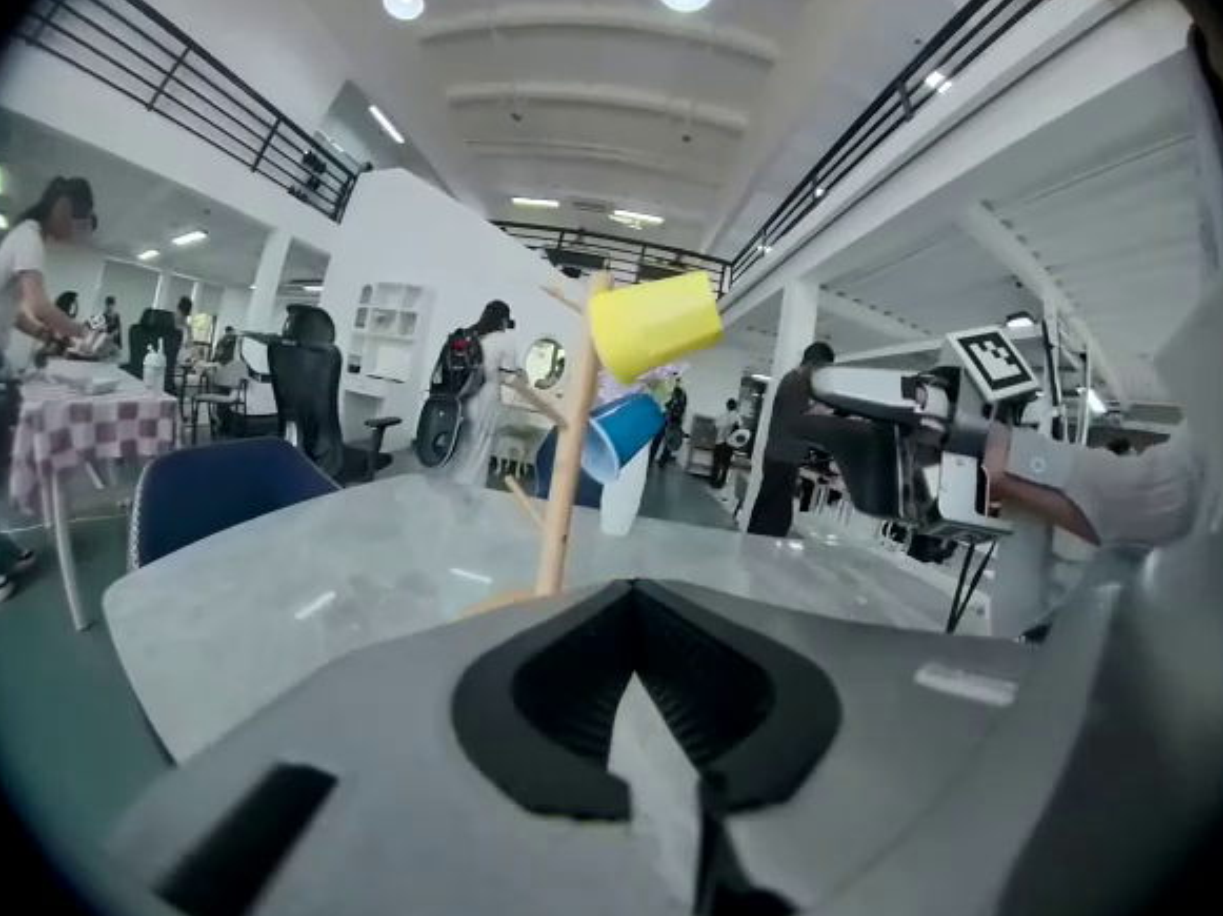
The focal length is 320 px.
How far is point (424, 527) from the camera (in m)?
0.44
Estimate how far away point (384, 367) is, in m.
3.19
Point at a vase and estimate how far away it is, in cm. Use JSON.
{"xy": [622, 495], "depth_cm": 55.9}
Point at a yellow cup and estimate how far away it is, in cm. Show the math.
Location: (645, 327)
Opposite edges: (596, 343), (716, 308)
Size in pixels = √((716 − 596)² + (343 − 308)²) = 125 px
Actual size ≈ 7.7 cm
Depth = focal length × actual size ÷ size in pixels = 320 × 7.7 ÷ 125 = 19.7 cm
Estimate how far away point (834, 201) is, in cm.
178.3
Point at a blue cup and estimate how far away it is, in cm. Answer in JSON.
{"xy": [622, 428], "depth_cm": 26.9}
